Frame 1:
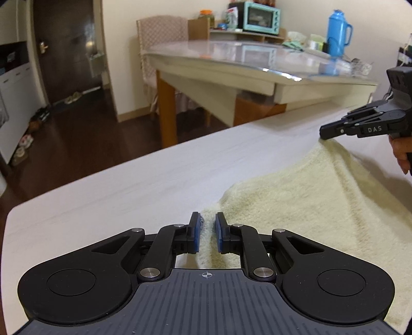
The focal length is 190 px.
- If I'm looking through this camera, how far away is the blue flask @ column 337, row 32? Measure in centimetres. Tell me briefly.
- Approximately 68.4 cm.
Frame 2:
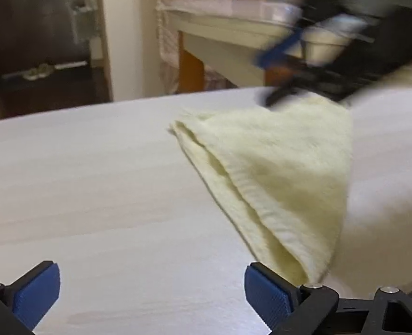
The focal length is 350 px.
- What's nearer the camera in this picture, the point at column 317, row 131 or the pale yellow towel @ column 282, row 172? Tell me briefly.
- the pale yellow towel @ column 282, row 172
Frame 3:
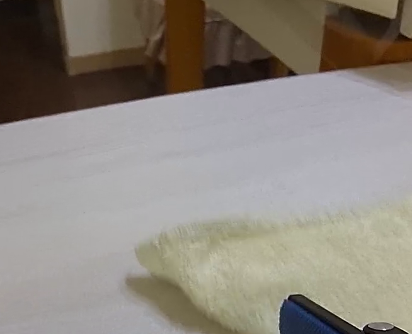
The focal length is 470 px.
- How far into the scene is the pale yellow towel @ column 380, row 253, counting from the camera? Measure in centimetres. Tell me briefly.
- The depth is 20.5 cm.
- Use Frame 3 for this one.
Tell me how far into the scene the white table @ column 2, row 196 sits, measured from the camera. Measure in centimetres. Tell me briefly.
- I'd estimate 24.7 cm.
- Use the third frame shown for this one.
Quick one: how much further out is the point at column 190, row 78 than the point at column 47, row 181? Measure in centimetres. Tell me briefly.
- The point at column 190, row 78 is farther by 80.2 cm.
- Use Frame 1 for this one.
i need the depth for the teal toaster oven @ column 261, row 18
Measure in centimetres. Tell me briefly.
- 135.4 cm.
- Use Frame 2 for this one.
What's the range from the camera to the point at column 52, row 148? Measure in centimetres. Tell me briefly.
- 34.7 cm or so.
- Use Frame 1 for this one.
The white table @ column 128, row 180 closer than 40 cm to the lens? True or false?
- True.
